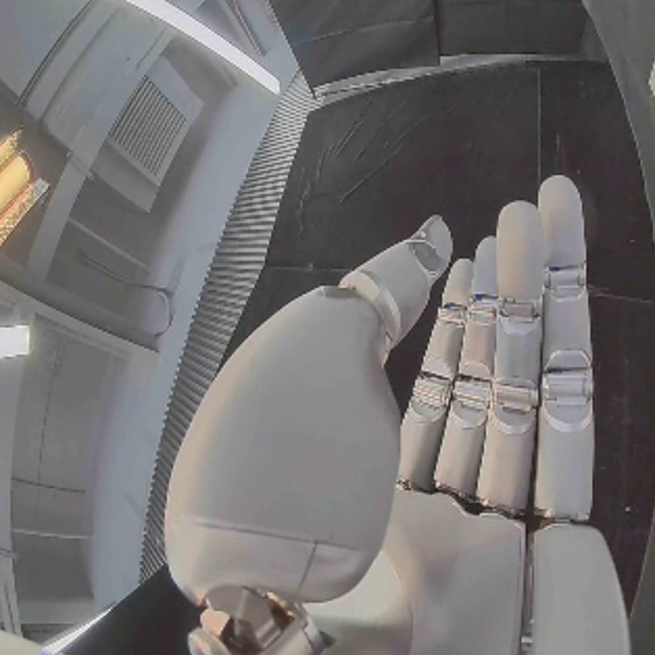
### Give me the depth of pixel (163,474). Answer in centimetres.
approx. 133 cm

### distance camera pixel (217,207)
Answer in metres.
approx. 1.62 m

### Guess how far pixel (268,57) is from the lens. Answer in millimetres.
approx. 1976 mm

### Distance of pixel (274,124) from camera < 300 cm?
yep

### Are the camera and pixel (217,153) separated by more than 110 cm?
yep

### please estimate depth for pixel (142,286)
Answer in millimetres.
approx. 1807 mm

